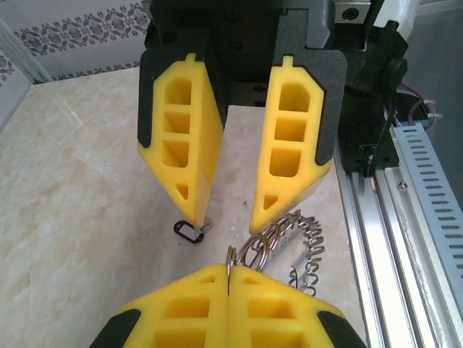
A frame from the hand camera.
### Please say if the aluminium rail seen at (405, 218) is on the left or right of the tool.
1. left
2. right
2

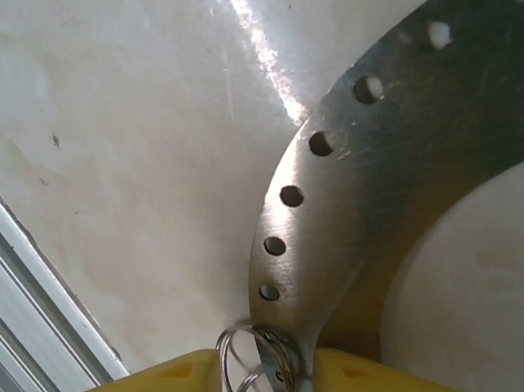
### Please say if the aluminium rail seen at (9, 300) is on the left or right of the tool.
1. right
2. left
2

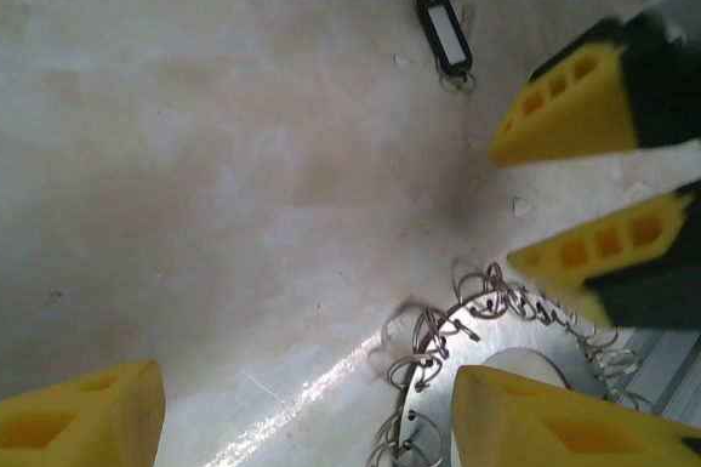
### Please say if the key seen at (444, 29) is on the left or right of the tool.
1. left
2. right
2

